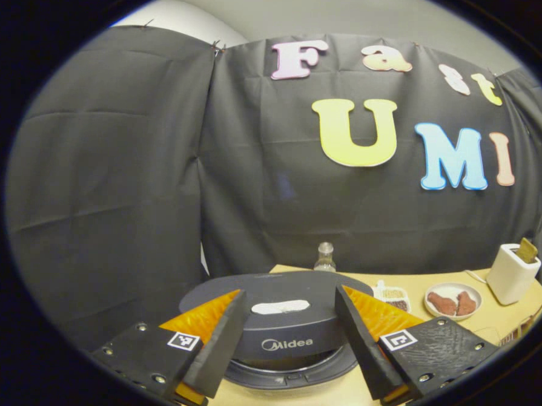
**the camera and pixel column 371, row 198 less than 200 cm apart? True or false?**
True.

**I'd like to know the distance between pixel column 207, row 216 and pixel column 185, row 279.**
Approximately 353 mm.

